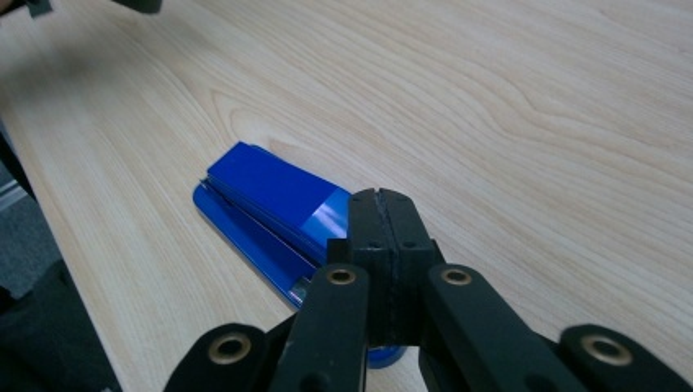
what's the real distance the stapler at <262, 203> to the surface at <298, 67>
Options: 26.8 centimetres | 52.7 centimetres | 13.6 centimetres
13.6 centimetres
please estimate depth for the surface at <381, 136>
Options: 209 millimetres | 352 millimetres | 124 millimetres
209 millimetres
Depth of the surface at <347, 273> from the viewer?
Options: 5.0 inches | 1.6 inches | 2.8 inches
2.8 inches
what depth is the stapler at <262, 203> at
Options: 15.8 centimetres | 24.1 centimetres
15.8 centimetres
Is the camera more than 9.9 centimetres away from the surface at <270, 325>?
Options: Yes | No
Yes
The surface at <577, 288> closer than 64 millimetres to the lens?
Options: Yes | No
No
